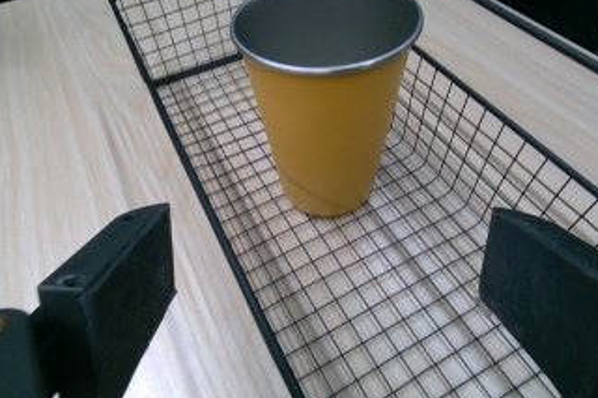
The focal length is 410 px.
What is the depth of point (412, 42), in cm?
16.4
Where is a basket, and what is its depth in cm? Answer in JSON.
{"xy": [393, 350], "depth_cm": 20.3}
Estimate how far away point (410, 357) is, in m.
0.200
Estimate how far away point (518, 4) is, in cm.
140.6
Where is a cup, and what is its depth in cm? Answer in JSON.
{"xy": [327, 30], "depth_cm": 22.4}
